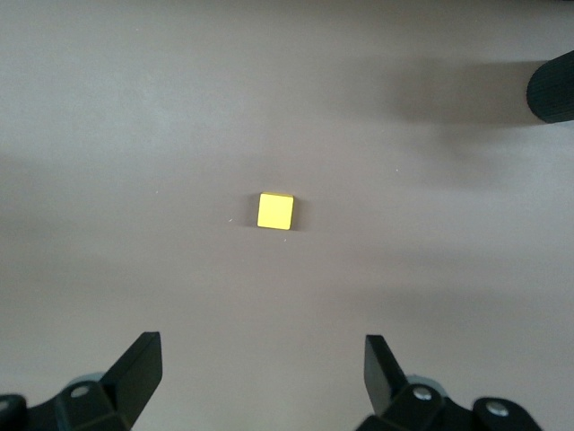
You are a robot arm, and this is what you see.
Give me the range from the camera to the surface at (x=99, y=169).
About 0.569m.

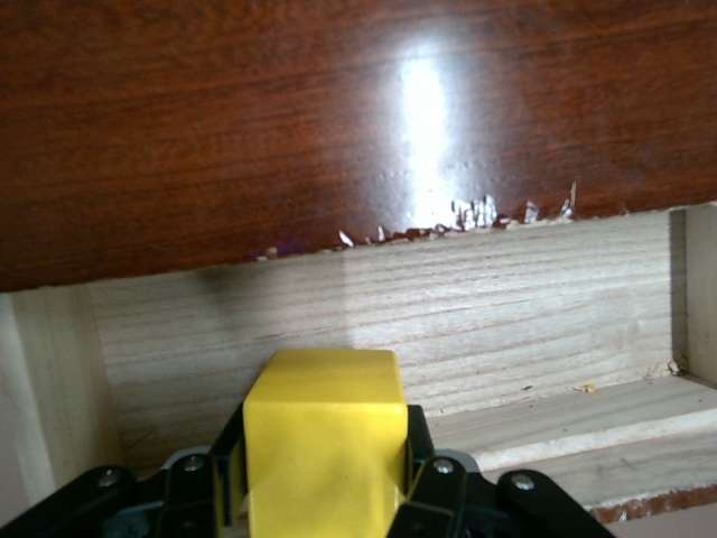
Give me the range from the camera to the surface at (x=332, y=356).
About 0.168m.

